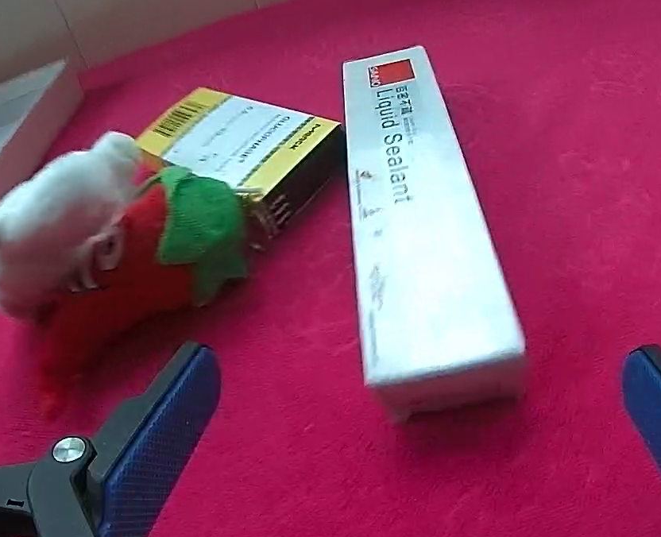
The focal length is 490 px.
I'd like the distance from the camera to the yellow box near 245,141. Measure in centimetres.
around 22.6 centimetres
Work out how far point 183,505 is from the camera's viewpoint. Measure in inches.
around 6.0 inches
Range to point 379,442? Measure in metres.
around 0.149 metres
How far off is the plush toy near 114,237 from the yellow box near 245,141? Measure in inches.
around 3.3 inches
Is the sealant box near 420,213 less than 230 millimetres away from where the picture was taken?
yes
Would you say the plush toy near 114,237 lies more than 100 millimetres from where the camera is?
yes
